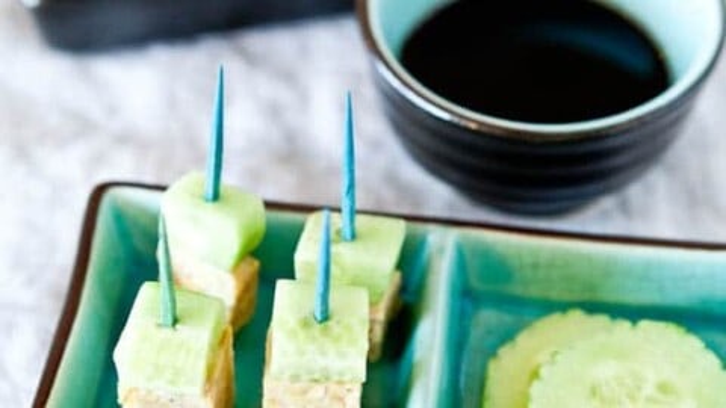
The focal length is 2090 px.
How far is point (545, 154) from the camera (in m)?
0.48
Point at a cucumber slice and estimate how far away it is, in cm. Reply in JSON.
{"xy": [354, 254], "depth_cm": 46.9}
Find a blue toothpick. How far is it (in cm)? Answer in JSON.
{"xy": [348, 174], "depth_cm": 46.0}
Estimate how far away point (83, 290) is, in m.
0.48
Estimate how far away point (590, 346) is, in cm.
47.7
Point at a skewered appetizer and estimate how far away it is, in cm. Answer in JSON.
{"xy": [215, 244], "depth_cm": 47.2}
